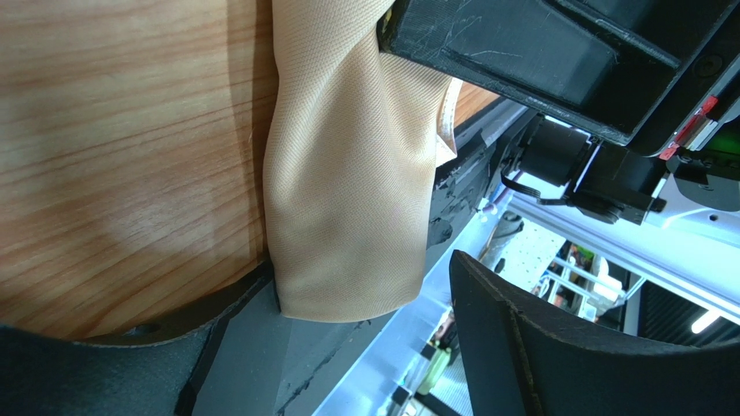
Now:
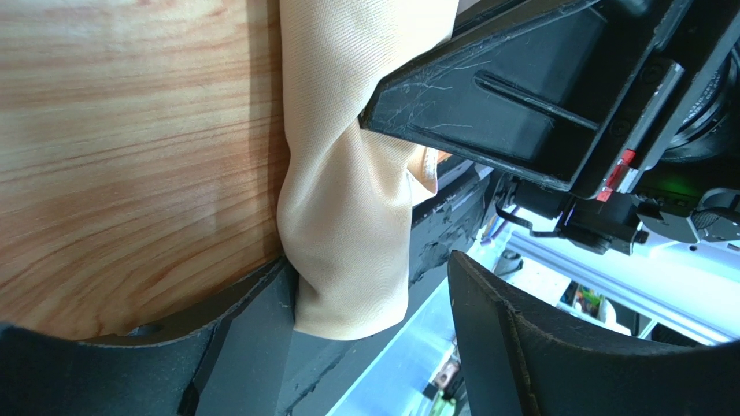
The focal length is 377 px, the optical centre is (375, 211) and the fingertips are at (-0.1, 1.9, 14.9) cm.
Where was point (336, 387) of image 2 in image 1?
[332, 376]
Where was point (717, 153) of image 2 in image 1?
out of view
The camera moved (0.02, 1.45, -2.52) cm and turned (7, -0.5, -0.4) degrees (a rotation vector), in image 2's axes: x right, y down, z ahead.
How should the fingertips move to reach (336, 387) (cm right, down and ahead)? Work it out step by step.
In image 1: (332, 376)
Lens distortion: small
Corrected for the turn = (332, 376) rotated by (-7, 0.5, 0.4) degrees = (331, 434)
Parallax in y = 434 - 387 = 47 px
Pixels from centre = 434 - 211 = 223 px
Depth = (focal length × move down - pixels from centre × move ahead) / parallax = (377 × 1.45 - 223 × (-2.52)) / 47 = (546.65 - (-561.96)) / 47 = 1108.61 / 47 = 23.6 cm
Right of the camera = (x - centre x) × depth / focal length = (336 - 375) × 23.6 / 377 = -2.4 cm
Down from the camera = (y - centre y) × depth / focal length = (387 - 211) × 23.6 / 377 = 11.0 cm
From the fingertips = (right, down, depth) - fingertips = (-2.4, 11.0, 23.6) - (-0.1, 1.9, 14.9) = (-2.3, 9.1, 8.7) cm
Would the fingertips close on that exact spot? no
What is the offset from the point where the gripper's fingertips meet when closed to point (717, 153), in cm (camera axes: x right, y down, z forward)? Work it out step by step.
In image 1: out of view, so can't triangulate
Estimated depth ≈ 18.9 cm
Right of the camera ≈ 17.4 cm
Down from the camera ≈ -2.9 cm
From the fingertips = (right, down, depth) - fingertips = (17.4, -2.9, 18.9) - (-0.1, 1.9, 14.9) = (17.5, -4.8, 4.0) cm
Would the fingertips close on that exact spot? no
